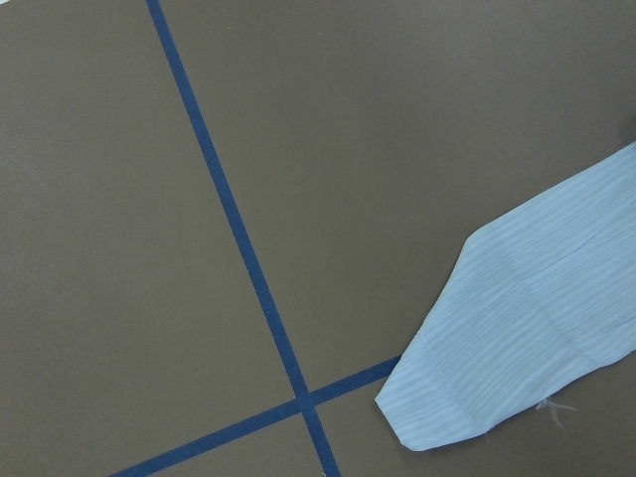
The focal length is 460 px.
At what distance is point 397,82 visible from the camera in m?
0.364

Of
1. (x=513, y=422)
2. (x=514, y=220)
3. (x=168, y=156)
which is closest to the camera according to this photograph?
(x=513, y=422)

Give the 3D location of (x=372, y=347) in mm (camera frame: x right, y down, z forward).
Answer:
(39, 76, 332)

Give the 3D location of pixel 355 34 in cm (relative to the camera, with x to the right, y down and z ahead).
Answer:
(3.0, -16.7, 37.2)

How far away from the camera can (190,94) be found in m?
0.371

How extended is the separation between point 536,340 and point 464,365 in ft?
0.177

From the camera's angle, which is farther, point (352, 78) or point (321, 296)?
point (352, 78)

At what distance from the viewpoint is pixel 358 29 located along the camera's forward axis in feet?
1.224

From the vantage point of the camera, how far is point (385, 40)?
1.215ft

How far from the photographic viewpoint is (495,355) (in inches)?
12.69

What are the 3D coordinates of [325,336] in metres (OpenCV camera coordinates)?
(0.005, 0.069, 0.334)

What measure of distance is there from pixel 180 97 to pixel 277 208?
0.399 ft

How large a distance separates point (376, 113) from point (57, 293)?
0.917ft

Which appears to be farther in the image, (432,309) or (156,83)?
(156,83)

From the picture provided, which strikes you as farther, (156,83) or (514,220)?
(156,83)

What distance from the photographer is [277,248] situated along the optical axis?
1.137 feet

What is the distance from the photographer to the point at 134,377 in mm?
336

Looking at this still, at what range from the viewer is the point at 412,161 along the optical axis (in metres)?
0.353

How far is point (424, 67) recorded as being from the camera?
1.197ft

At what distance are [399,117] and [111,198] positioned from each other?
232 millimetres

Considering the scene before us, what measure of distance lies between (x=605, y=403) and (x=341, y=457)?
7.34 inches

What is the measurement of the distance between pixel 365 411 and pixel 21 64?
392mm

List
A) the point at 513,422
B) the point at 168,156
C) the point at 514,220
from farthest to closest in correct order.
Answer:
the point at 168,156, the point at 514,220, the point at 513,422
